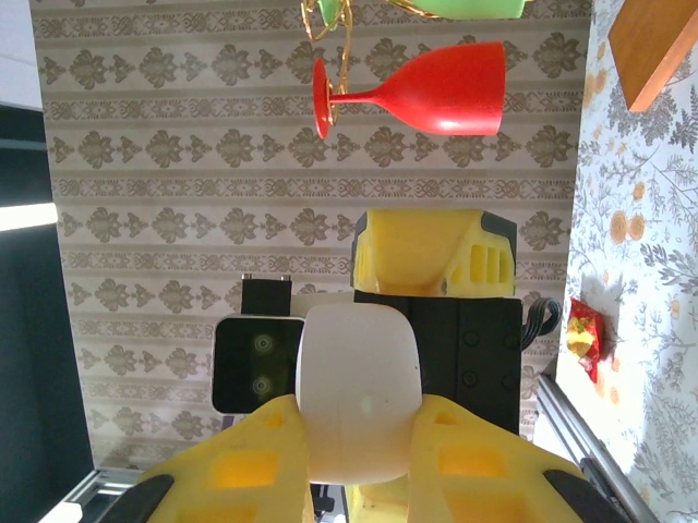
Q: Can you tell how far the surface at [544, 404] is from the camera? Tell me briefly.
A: 0.739 m or so.
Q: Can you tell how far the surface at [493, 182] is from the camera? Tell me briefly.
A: 0.727 m or so.
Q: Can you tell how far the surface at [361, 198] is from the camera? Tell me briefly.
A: 0.760 m or so.
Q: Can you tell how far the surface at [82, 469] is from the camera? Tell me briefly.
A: 2.442 m or so.
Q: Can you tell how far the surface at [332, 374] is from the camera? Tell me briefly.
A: 0.083 m or so.
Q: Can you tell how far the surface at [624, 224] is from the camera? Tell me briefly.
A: 0.487 m or so.
